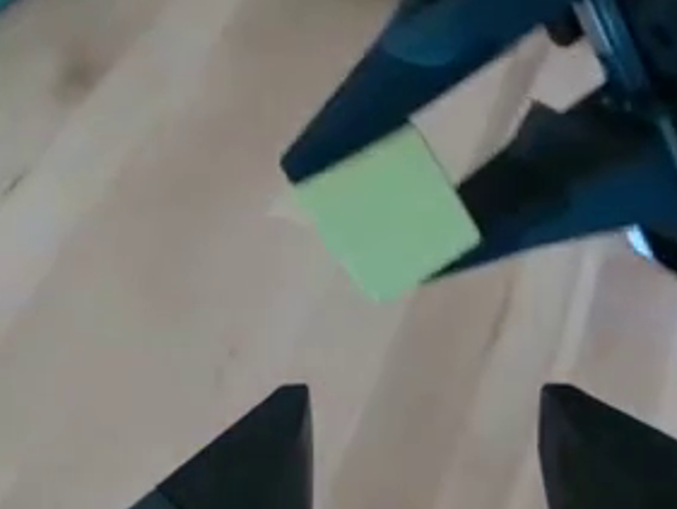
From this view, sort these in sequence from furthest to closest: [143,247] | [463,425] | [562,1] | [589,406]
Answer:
1. [143,247]
2. [463,425]
3. [562,1]
4. [589,406]

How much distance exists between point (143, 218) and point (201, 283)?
5.6 centimetres

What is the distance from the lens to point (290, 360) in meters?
0.405

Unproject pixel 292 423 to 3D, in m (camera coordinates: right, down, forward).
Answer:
(-0.005, 0.019, 0.089)

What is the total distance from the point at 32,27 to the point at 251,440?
518 mm

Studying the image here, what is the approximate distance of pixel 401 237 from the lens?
0.582 ft

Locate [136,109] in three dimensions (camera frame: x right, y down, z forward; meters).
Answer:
(-0.126, -0.090, 0.496)

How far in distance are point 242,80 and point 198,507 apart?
46.8 cm

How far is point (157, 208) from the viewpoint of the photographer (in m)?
0.455

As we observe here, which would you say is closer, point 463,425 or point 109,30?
point 463,425

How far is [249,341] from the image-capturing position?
410 mm

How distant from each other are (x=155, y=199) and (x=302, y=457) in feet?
1.277

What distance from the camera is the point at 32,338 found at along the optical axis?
0.406m

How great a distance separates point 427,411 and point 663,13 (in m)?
0.272

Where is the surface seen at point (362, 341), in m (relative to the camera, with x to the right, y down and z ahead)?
(0.013, 0.046, 0.413)

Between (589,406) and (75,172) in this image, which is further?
(75,172)

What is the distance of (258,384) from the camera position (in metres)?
0.397

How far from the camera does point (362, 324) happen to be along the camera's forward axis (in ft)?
1.374

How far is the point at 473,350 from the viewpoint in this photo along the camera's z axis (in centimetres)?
41.3

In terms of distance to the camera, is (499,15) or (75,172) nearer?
(499,15)

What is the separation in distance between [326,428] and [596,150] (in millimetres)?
236

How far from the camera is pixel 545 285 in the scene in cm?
43.7

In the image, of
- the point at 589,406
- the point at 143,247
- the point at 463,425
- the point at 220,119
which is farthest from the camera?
the point at 220,119
